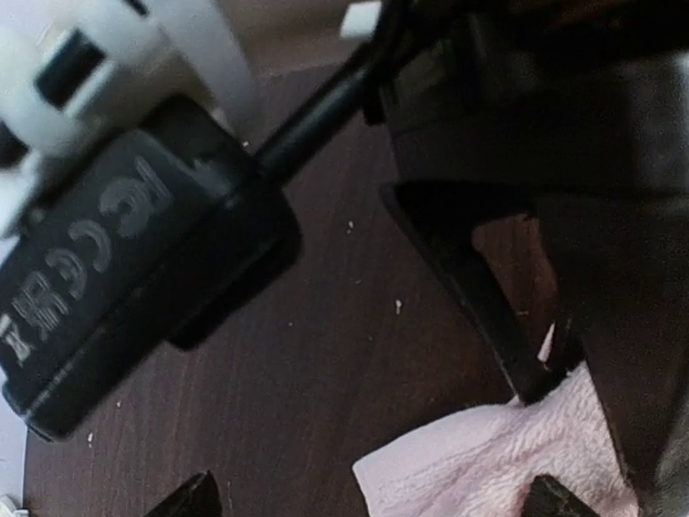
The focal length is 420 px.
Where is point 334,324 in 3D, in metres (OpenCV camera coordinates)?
(-0.004, 0.029, 0.185)

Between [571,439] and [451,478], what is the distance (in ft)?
0.134

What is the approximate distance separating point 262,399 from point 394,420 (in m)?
0.070

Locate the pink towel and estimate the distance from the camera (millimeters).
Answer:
[459,498], 99 millimeters

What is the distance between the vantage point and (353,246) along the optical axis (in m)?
0.192

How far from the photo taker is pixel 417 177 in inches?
2.86

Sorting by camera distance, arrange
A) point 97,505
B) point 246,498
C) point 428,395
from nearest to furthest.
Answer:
point 428,395 → point 246,498 → point 97,505

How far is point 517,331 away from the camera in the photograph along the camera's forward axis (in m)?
0.101

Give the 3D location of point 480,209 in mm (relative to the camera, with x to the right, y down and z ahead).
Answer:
(32, -12, 96)

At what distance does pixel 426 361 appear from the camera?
15.7 centimetres

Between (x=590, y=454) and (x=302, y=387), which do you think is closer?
(x=590, y=454)

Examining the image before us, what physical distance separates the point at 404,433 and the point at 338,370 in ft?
0.132

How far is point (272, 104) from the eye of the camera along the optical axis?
26.4cm

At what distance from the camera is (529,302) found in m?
0.143

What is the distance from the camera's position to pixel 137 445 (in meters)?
0.236

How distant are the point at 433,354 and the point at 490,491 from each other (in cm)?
6.7

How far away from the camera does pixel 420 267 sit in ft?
0.562

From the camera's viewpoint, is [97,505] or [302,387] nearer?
[302,387]
